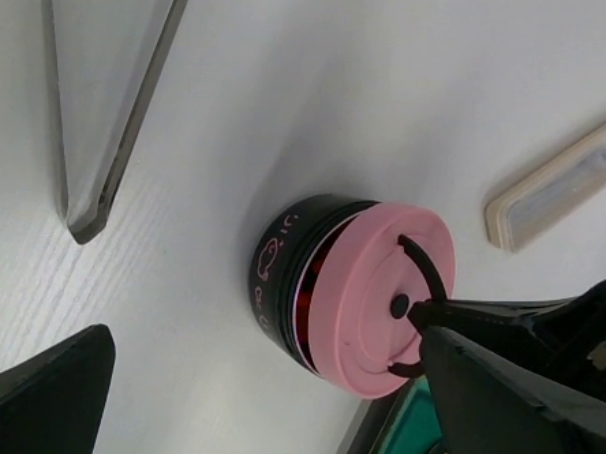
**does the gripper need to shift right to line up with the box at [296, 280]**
yes

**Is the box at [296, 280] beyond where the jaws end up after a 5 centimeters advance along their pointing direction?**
yes

